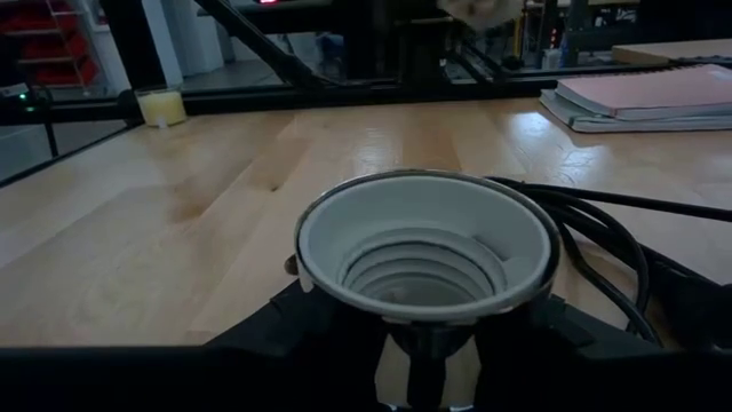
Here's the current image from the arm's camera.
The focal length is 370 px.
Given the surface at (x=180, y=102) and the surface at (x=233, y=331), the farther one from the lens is the surface at (x=180, y=102).
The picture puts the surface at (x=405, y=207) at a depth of 116 millimetres.
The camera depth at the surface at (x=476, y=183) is 110 millimetres.
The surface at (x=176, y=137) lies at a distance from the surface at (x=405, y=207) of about 407 millimetres.
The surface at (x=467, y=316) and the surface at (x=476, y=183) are 49 millimetres apart.
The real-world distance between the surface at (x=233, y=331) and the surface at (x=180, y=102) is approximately 526 millimetres.
